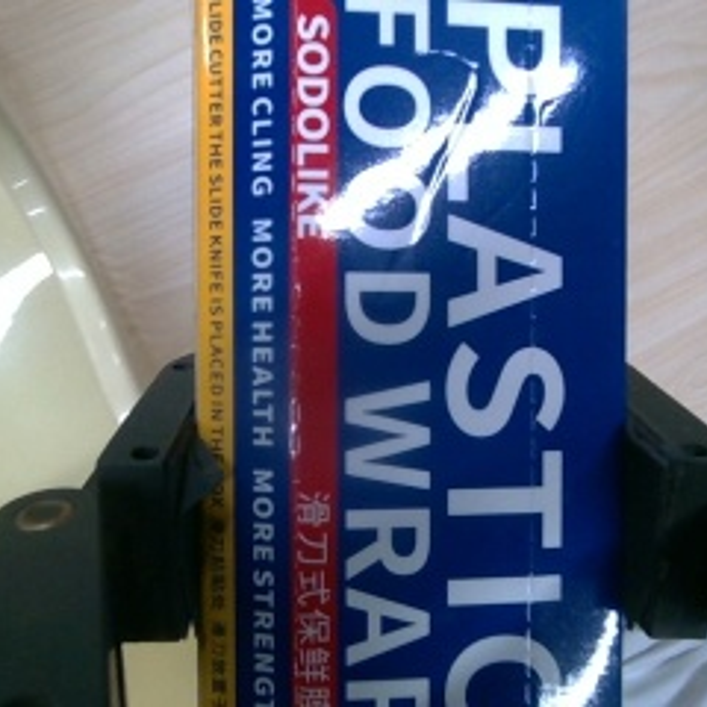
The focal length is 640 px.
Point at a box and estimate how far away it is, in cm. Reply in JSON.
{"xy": [410, 128], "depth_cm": 8.0}
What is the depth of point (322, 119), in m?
0.079
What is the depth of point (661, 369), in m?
0.386
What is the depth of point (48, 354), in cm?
32.2
